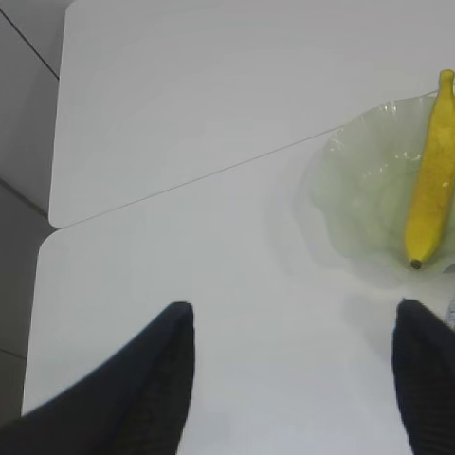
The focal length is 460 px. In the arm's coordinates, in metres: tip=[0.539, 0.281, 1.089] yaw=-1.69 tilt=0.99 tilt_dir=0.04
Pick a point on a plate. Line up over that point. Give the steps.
Plate: pixel (359, 199)
Going straight down, the gripper lands: below the image
Gap right in the image ≈ 0.007 m
Gap up in the image ≈ 0.265 m
Image right, in the arm's axes = (cos(yaw), sin(yaw)) = (cos(-1.69), sin(-1.69)) = (-0.119, -0.993)
Image up, in the arm's axes = (-sin(yaw), cos(yaw)) = (0.993, -0.119)
Move = gap right × image right + gap up × image up = 0.007 × (-0.119, -0.993) + 0.265 × (0.993, -0.119) = (0.262, -0.038) m
New position = tip + move = (0.539, 0.281) + (0.262, -0.038) = (0.801, 0.243) m
Length of the move = √(0.262² + (-0.038)²) = 0.265 m
Already lined up (within 0.02 m)? 0.265 ≥ 0.02, so no
